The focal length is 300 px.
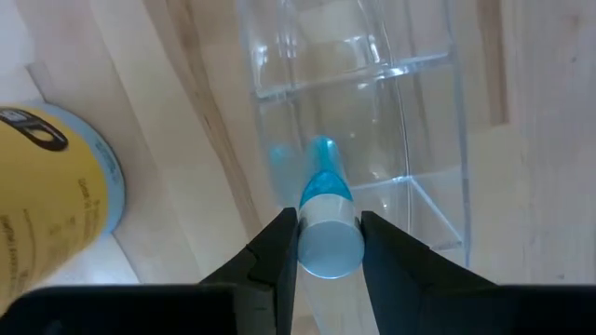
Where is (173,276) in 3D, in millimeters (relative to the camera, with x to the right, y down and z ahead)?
(-94, 79, 223)

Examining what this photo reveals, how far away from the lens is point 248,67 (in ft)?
0.570

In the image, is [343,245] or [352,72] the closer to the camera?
[343,245]

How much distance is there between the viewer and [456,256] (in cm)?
19.7

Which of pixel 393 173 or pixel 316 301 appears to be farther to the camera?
pixel 316 301

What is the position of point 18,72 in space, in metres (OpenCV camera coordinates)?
(-0.177, -0.062, 0.187)

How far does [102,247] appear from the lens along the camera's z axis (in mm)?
221

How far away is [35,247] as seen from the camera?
140 millimetres

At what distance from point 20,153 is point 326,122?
0.154 meters

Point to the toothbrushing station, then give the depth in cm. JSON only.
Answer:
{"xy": [373, 140], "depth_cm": 18.0}

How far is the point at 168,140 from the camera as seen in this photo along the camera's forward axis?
0.191m

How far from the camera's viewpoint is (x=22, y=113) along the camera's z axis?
0.162 metres

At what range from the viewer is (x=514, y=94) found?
0.542 feet

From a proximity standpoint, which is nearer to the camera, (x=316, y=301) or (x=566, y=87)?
(x=566, y=87)

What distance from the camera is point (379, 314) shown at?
3.28 inches

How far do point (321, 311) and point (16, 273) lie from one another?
0.177m

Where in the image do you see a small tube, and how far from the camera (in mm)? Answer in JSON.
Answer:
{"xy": [324, 228], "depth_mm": 92}

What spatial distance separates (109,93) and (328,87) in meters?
0.135

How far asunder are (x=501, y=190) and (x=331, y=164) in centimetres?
11.2
